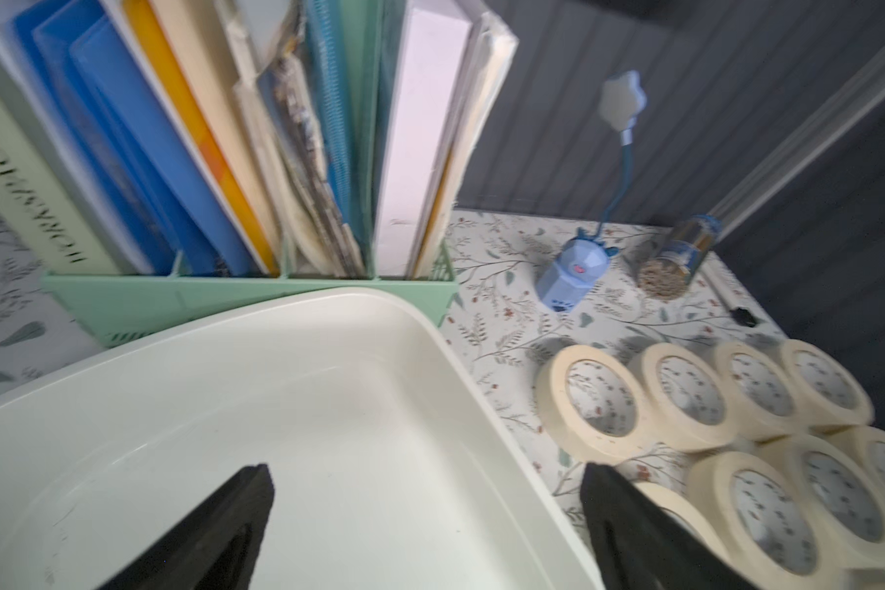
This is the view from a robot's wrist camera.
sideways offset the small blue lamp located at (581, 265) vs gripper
Probably 7.7 in to the right.
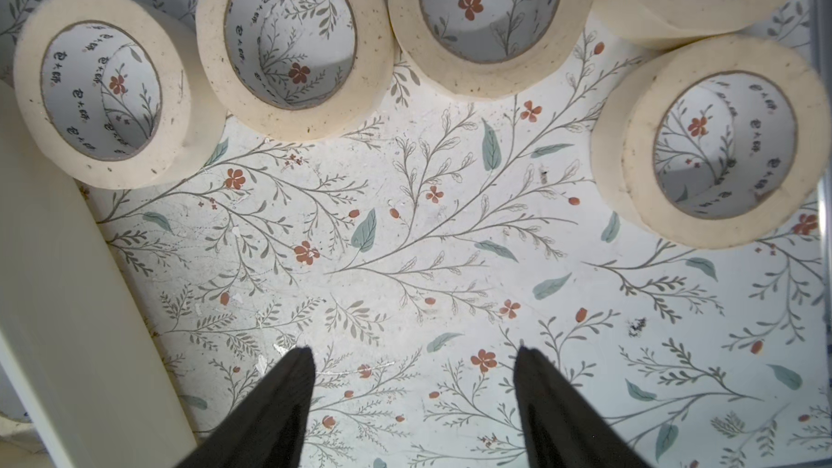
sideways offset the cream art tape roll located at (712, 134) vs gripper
Probably 8.1 in to the right.
